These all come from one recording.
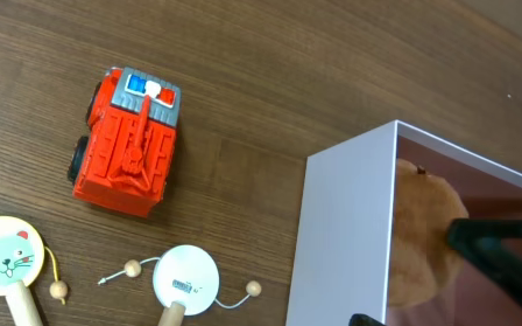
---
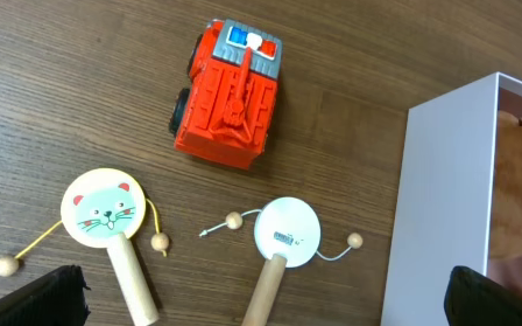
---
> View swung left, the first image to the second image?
yes
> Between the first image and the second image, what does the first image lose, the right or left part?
left
